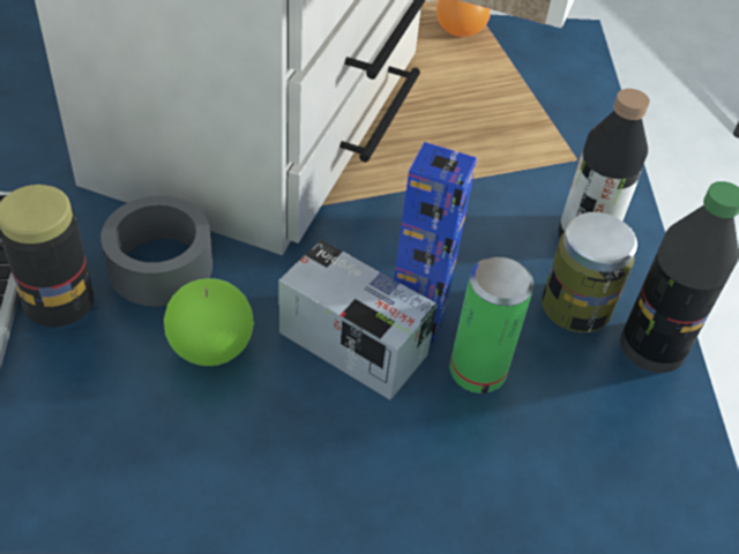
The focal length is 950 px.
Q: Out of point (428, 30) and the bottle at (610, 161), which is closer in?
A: The bottle at (610, 161)
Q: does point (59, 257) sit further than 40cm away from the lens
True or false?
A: True
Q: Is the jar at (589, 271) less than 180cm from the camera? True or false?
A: True
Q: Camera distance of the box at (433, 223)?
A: Around 78.5cm
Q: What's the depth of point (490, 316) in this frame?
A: Around 78.0cm
